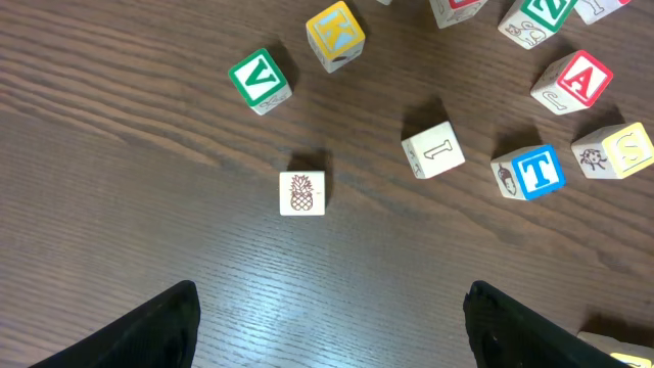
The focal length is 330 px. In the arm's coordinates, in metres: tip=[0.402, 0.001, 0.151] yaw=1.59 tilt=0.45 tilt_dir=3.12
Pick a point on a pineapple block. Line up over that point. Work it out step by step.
Pineapple block: pixel (300, 183)
Going straight down, the gripper lands at: (323, 227)
Offset right in the image ≈ -0.015 m
Offset up in the image ≈ 0.033 m
Image right, in the arm's axes = (cos(yaw), sin(yaw)) = (cos(1.59), sin(1.59)) = (-0.019, 1.000)
Image up, in the arm's axes = (-sin(yaw), cos(yaw)) = (-1.000, -0.019)
Move = offset right * image right + offset up * image up = -0.015 * (-0.019, 1.000) + 0.033 * (-1.000, -0.019) = (-0.033, -0.016) m
New position = tip + move = (0.402, 0.001) + (-0.033, -0.016) = (0.369, -0.015) m
Distance to move = sqrt((-0.033)^2 + (-0.016)^2) = 0.037 m
Lined up already (within 0.02 m)? 0.037 >= 0.02, so no
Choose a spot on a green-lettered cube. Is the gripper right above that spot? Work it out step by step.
Green-lettered cube: pixel (258, 78)
Going straight down, the gripper lands at: (323, 227)
Offset right in the image ≈ -0.044 m
Offset up in the image ≈ 0.103 m
Image right, in the arm's axes = (cos(yaw), sin(yaw)) = (cos(1.59), sin(1.59)) = (-0.019, 1.000)
Image up, in the arm's axes = (-sin(yaw), cos(yaw)) = (-1.000, -0.019)
Move = offset right * image right + offset up * image up = -0.044 * (-0.019, 1.000) + 0.103 * (-1.000, -0.019) = (-0.102, -0.046) m
New position = tip + move = (0.402, 0.001) + (-0.102, -0.046) = (0.300, -0.045) m
Distance to move = sqrt((-0.102)^2 + (-0.046)^2) = 0.112 m
Lined up (within 0.02 m)? 0.112 >= 0.02, so no
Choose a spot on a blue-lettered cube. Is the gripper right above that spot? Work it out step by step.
Blue-lettered cube: pixel (527, 172)
Going straight down, the gripper lands at: (323, 227)
Offset right in the image ≈ 0.137 m
Offset up in the image ≈ 0.042 m
Image right, in the arm's axes = (cos(yaw), sin(yaw)) = (cos(1.59), sin(1.59)) = (-0.019, 1.000)
Image up, in the arm's axes = (-sin(yaw), cos(yaw)) = (-1.000, -0.019)
Move = offset right * image right + offset up * image up = 0.137 * (-0.019, 1.000) + 0.042 * (-1.000, -0.019) = (-0.045, 0.136) m
New position = tip + move = (0.402, 0.001) + (-0.045, 0.136) = (0.357, 0.137) m
Distance to move = sqrt((-0.045)^2 + 0.136^2) = 0.143 m
Lined up (within 0.02 m)? 0.143 >= 0.02, so no
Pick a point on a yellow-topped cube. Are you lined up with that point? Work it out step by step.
Yellow-topped cube: pixel (334, 32)
Going straight down, the gripper lands at: (323, 227)
Offset right in the image ≈ 0.007 m
Offset up in the image ≈ 0.134 m
Image right, in the arm's axes = (cos(yaw), sin(yaw)) = (cos(1.59), sin(1.59)) = (-0.019, 1.000)
Image up, in the arm's axes = (-sin(yaw), cos(yaw)) = (-1.000, -0.019)
Move = offset right * image right + offset up * image up = 0.007 * (-0.019, 1.000) + 0.134 * (-1.000, -0.019) = (-0.134, 0.004) m
New position = tip + move = (0.402, 0.001) + (-0.134, 0.004) = (0.268, 0.005) m
Distance to move = sqrt((-0.134)^2 + 0.004^2) = 0.134 m
Lined up (within 0.02 m)? 0.134 >= 0.02, so no
